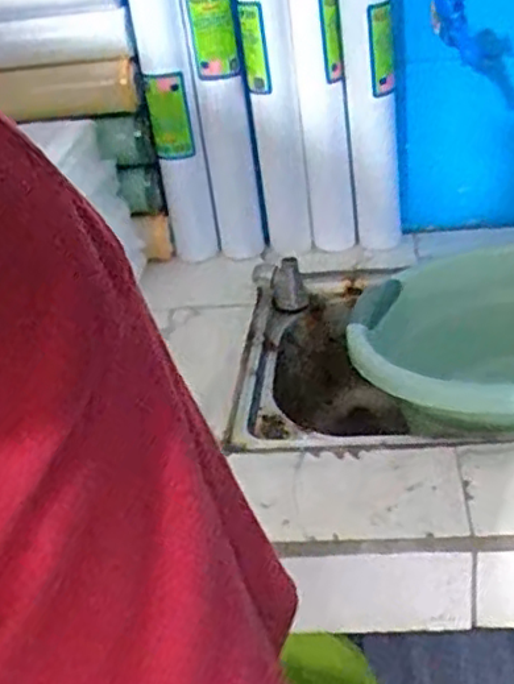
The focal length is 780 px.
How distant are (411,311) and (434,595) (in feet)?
1.583

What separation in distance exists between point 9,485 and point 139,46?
87.0cm

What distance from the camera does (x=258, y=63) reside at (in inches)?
36.03

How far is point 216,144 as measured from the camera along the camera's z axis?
984mm

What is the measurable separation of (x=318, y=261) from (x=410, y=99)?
25.3 cm

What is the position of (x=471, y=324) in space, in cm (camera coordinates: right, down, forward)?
(27.9, -2.2, 100.2)

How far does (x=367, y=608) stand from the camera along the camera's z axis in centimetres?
64.8

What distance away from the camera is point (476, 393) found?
67.9 cm

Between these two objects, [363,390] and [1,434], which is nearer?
[1,434]

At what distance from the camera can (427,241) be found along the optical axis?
39.80 inches

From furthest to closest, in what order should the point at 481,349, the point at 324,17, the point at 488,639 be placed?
1. the point at 488,639
2. the point at 481,349
3. the point at 324,17

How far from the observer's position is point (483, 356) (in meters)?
1.005

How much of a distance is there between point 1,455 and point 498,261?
85.1 centimetres

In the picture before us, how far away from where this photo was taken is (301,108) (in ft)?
3.212

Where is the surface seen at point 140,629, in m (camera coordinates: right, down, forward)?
(-0.031, 0.077, 0.216)

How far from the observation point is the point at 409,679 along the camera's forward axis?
1.329 m

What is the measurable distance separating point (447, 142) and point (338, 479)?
563 mm

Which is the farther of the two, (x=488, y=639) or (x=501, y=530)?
(x=488, y=639)

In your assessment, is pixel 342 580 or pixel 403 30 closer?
pixel 342 580

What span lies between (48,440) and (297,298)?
78.7cm

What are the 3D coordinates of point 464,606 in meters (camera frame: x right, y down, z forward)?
(0.166, 0.211, 0.623)

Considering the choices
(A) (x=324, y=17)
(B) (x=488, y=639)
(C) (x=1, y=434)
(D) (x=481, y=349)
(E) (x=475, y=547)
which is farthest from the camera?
(B) (x=488, y=639)

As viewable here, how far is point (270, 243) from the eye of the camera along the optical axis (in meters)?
1.087
